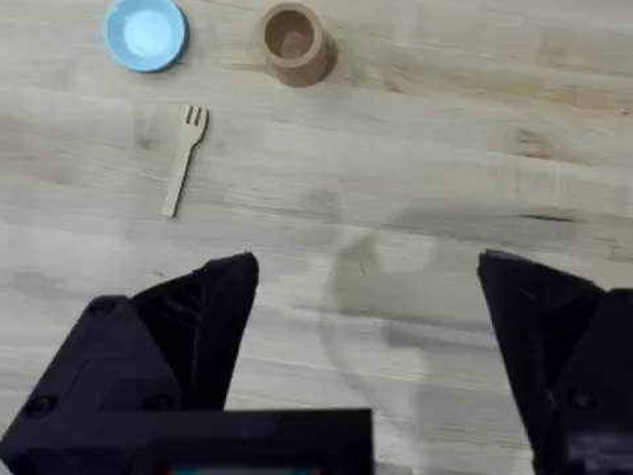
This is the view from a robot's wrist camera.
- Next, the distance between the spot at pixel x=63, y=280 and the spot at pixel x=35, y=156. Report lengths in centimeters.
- 12.6 cm
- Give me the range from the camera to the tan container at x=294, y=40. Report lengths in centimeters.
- 47.0 cm
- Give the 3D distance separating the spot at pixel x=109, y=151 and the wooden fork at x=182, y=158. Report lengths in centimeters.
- 7.3 cm
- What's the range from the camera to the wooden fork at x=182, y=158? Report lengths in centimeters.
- 49.9 cm
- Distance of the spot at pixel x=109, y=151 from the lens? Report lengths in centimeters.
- 50.7 cm
